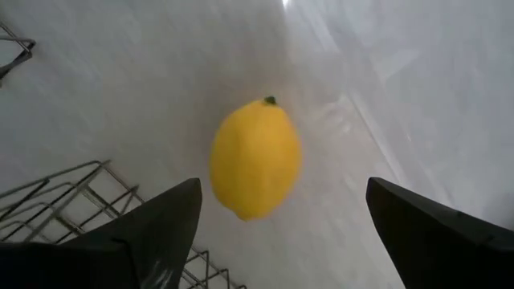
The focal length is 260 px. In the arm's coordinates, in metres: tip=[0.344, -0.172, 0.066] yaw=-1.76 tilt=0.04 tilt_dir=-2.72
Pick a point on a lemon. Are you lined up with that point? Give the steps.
Lemon: pixel (255, 157)
Where the gripper would land: (282, 176)
Offset right in the image ~ -0.012 m
Offset up in the image ~ 0.011 m
Image right, in the arm's axes = (cos(yaw), sin(yaw)) = (cos(-1.76), sin(-1.76)) = (-0.188, -0.982)
Image up, in the arm's axes = (-sin(yaw), cos(yaw)) = (0.982, -0.188)
Move = offset right * image right + offset up * image up = -0.012 * (-0.188, -0.982) + 0.011 * (0.982, -0.188) = (0.013, 0.010) m
Goal = tip + move = (0.344, -0.172) + (0.013, 0.010) = (0.357, -0.162) m
Distance to move = sqrt(0.013**2 + 0.010**2) = 0.016 m
Lined up (within 0.02 m)? 0.016 < 0.02, so yes
